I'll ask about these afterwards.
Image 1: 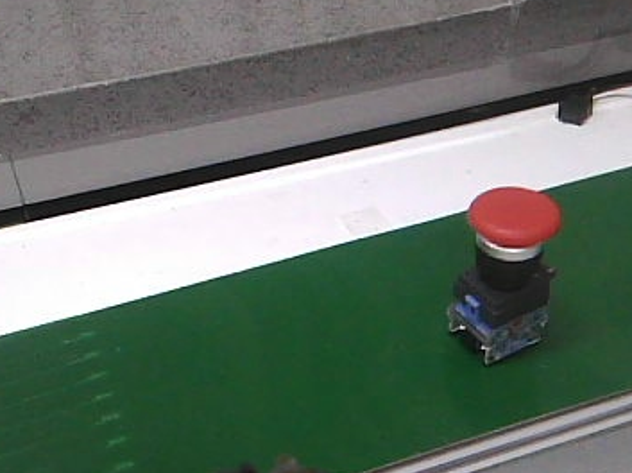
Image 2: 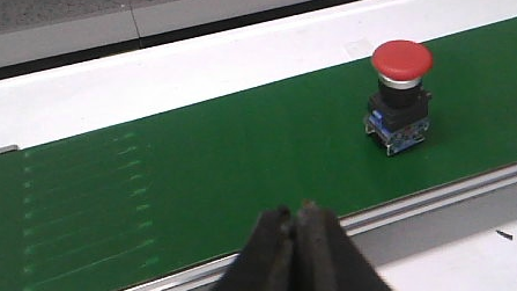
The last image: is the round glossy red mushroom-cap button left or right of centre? right
